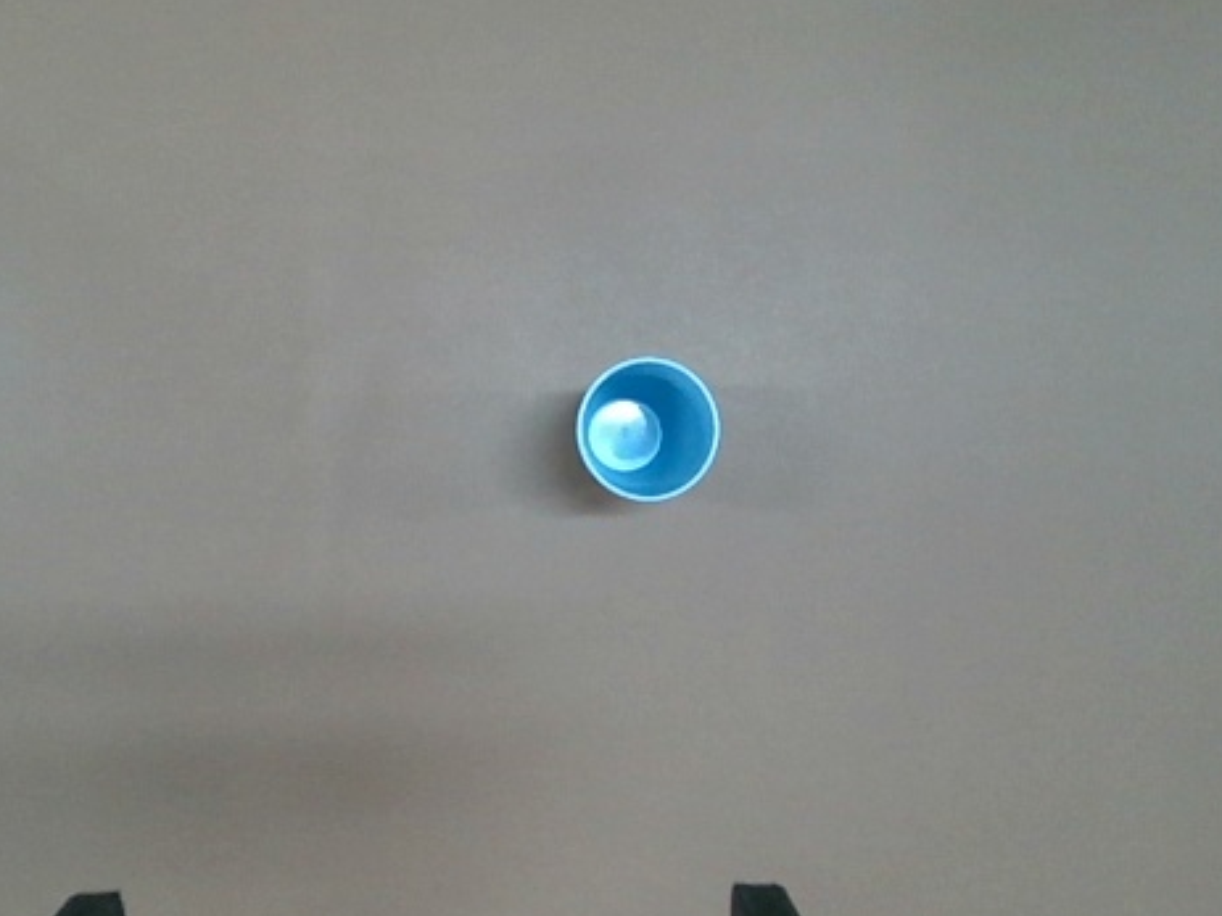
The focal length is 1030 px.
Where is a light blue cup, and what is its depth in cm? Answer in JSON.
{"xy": [645, 415], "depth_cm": 65.6}
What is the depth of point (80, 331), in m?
0.664
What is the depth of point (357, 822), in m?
0.682
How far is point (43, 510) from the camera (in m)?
0.672
